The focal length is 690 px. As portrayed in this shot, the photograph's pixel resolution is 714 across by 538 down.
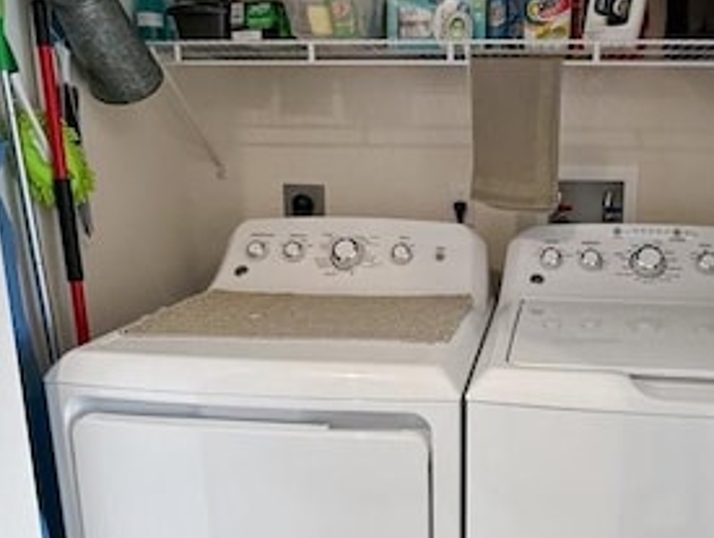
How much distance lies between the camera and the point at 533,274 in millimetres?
1670

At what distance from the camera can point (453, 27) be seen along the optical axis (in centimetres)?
162

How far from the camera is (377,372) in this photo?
3.97 feet

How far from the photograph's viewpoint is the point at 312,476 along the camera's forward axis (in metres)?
1.25

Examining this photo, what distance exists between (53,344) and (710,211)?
1.66 m

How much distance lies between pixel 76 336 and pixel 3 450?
435 millimetres

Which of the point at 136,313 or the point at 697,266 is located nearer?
the point at 697,266

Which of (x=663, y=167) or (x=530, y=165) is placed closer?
(x=530, y=165)

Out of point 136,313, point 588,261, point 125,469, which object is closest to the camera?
point 125,469

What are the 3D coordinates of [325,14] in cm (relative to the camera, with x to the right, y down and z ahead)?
(-6, -60, 168)

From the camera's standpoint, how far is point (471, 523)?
3.95ft

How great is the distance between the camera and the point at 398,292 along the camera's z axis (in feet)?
5.63

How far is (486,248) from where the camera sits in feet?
6.13

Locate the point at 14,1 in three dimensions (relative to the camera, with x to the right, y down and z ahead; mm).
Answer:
(-647, -521, 1514)

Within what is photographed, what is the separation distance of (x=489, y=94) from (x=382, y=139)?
1.80 feet

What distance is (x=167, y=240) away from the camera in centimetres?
208

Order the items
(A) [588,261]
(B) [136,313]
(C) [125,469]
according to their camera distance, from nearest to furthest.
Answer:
1. (C) [125,469]
2. (A) [588,261]
3. (B) [136,313]

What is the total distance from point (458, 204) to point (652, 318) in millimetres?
733

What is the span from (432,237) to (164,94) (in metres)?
0.87

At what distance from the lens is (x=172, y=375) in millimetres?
1304

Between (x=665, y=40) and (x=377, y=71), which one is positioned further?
(x=377, y=71)

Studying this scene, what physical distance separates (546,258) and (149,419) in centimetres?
95

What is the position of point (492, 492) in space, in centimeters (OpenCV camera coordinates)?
(24, 39, 118)
